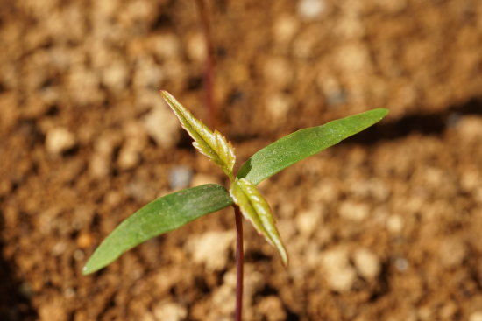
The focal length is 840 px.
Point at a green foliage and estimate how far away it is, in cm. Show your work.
Position in the image: (238, 188)
Edge pixels: (83, 269), (386, 109)
Size in pixels = √((386 - 83)² + (269 - 109)²) = 343 px
Physical size ≈ 4.0 cm
Distance = focal length · physical size / size in pixels = 840 · 4.0 / 343 = 9.8 cm
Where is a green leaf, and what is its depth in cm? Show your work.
Position in the image: (158, 220)
Edge pixels: (82, 271), (223, 187)
Size in pixels = √((223 - 82)² + (271 - 187)²) = 164 px
Physical size ≈ 1.9 cm
Distance = focal length · physical size / size in pixels = 840 · 1.9 / 164 = 9.7 cm
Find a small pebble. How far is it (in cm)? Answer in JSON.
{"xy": [211, 248], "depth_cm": 12.8}
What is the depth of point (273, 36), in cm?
16.1
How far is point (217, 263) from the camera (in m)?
0.127
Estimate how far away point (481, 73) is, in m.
0.157
